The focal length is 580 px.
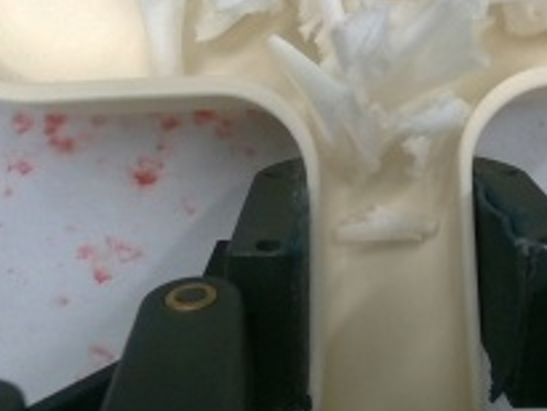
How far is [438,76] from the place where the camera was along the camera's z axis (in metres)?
0.09

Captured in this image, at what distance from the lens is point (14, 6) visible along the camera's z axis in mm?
114

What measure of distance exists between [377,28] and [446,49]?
11mm

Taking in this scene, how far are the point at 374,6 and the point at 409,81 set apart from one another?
0.041ft

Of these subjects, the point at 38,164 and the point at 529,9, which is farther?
the point at 38,164

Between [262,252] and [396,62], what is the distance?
37mm

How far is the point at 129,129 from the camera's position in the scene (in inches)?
4.69

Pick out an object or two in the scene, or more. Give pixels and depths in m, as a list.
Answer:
- shreds [484,6]: 0.087 m

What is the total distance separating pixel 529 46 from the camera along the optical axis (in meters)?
0.09

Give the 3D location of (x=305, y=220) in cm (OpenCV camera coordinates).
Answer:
(0.5, 0.2, 8.3)

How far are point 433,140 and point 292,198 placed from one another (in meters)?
0.03

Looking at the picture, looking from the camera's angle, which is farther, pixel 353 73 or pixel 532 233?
pixel 353 73

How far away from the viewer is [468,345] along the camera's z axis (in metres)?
0.09

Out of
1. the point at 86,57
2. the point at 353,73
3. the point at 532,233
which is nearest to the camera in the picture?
the point at 532,233

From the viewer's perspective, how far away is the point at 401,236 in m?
0.09

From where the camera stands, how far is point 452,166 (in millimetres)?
92

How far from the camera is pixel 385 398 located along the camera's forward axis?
92mm

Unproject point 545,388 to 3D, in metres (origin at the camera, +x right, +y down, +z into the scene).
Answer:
(0.037, 0.025, 0.072)
